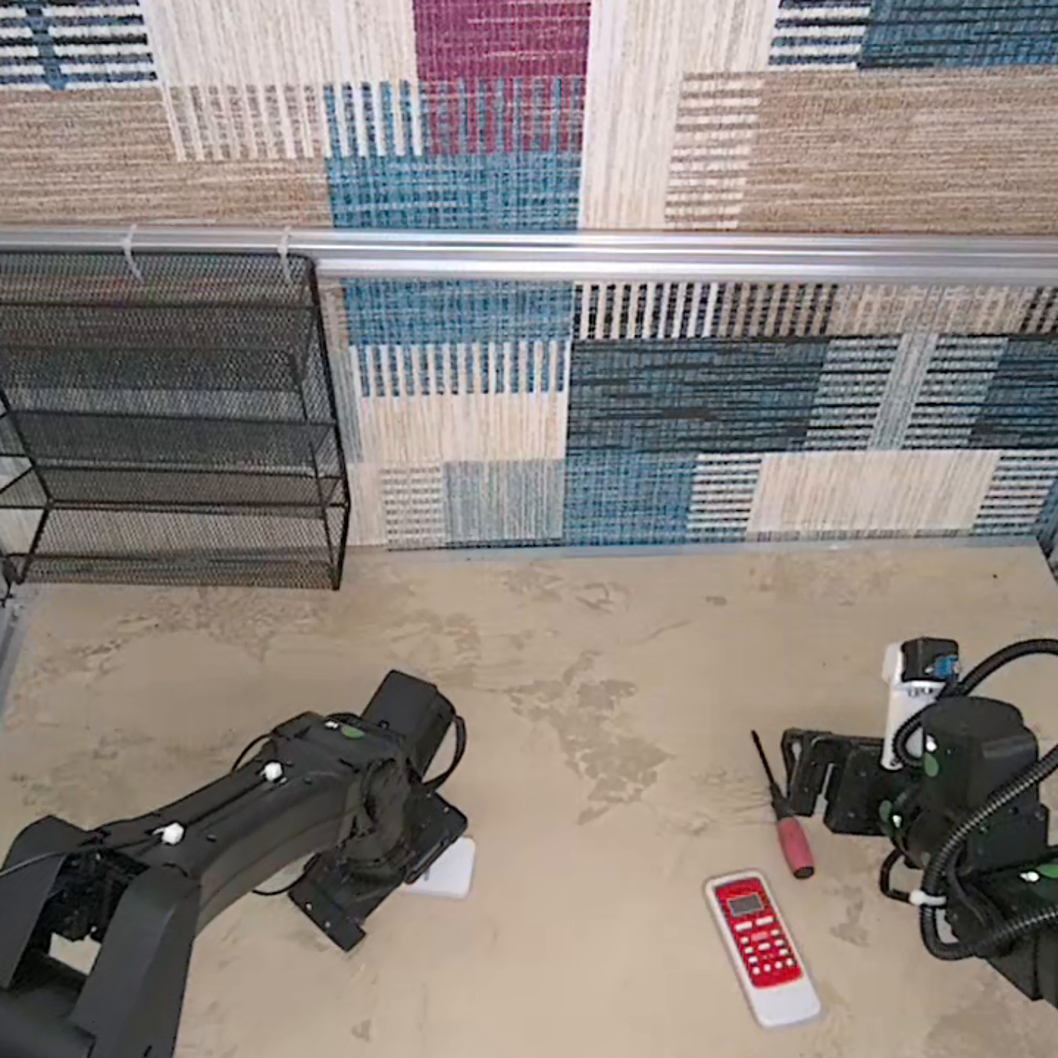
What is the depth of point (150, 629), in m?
1.179
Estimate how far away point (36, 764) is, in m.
1.079
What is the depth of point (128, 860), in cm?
52.8
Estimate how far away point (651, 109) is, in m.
0.898
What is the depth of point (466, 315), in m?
1.053
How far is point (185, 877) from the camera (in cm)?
52.7
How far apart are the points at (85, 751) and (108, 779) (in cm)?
4.4
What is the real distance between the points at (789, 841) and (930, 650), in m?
0.275
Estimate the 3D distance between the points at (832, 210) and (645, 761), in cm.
51.9
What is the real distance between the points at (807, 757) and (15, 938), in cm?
53.3
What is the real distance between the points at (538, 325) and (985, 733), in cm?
59.7
